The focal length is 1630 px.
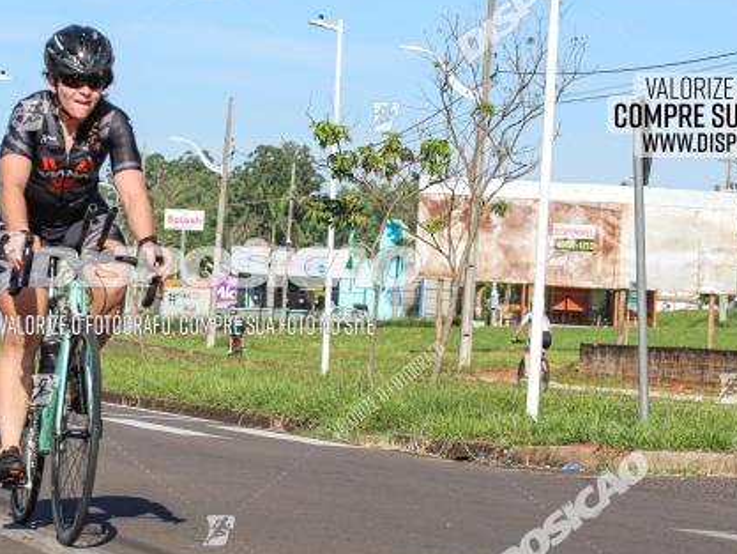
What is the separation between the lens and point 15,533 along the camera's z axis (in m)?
7.05

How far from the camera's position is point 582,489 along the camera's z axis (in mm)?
11239

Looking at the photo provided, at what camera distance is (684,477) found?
13296mm

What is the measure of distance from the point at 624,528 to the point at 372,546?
185cm

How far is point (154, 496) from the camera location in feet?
28.9

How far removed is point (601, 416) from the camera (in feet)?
54.8

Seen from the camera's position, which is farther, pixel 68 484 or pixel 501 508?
pixel 501 508

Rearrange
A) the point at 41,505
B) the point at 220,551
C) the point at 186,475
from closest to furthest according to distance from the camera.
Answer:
the point at 220,551
the point at 41,505
the point at 186,475

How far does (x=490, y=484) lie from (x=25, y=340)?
471 centimetres

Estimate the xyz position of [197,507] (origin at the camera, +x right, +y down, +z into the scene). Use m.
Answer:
(-0.88, 1.18, 8.35)

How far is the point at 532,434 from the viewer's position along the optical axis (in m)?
15.2

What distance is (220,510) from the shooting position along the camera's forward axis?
325 inches

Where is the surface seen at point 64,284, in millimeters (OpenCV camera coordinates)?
(-1303, 30, 6941)

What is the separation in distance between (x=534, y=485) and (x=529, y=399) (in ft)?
20.1

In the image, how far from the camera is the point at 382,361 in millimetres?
42274

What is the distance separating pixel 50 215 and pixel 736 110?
15.8 metres

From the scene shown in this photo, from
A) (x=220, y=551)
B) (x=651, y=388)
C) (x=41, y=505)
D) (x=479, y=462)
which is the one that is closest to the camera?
(x=220, y=551)

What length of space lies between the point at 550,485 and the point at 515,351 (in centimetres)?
4449

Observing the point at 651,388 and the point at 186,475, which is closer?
the point at 186,475

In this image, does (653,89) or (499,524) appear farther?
(653,89)

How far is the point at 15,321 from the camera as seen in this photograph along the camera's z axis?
7.15 metres

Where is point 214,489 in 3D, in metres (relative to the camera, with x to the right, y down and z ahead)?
(-0.88, 1.22, 9.32)

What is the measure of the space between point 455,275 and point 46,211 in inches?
773
